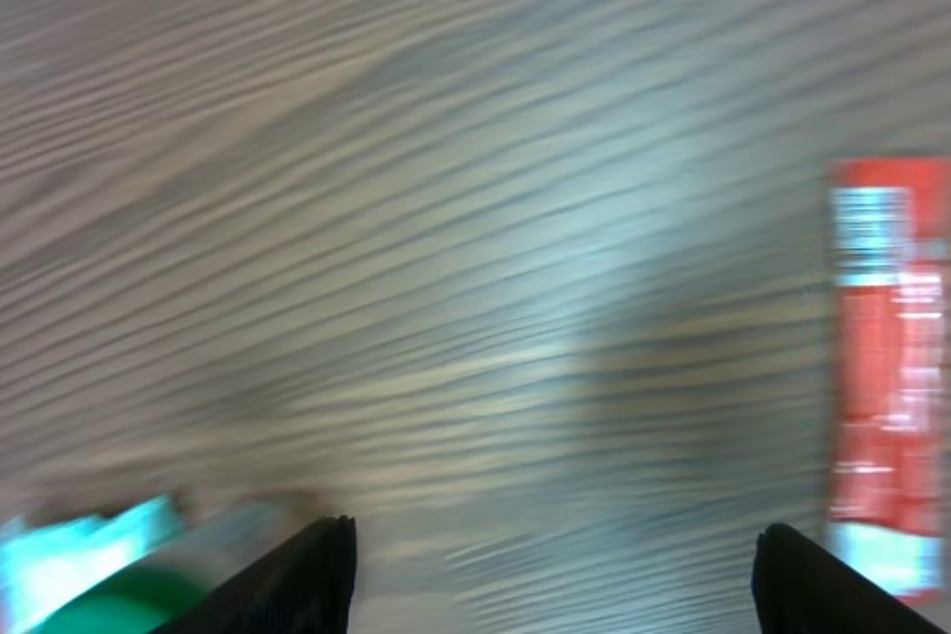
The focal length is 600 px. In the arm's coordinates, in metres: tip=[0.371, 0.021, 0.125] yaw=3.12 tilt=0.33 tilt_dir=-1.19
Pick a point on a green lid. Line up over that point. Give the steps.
Green lid: at (145, 595)
Spot straight below the gripper: (607, 383)
Error right in the picture ~ -0.126 m
Error up in the picture ~ -0.051 m
Picture right, in the arm's axes = (cos(yaw), sin(yaw)) = (cos(3.12), sin(3.12)) = (-1.000, 0.022)
Picture up, in the arm's axes = (-sin(yaw), cos(yaw)) = (-0.022, -1.000)
Move = error right * picture right + error up * picture up = -0.126 * (-1.000, 0.022) + (-0.051) * (-0.022, -1.000) = (0.127, 0.048) m
Goal = tip + move = (0.371, 0.021) + (0.127, 0.048) = (0.498, 0.069) m
Distance to move = sqrt(0.127**2 + 0.048**2) = 0.136 m
Lined up before moving (within 0.02 m)? 0.136 >= 0.02, so no
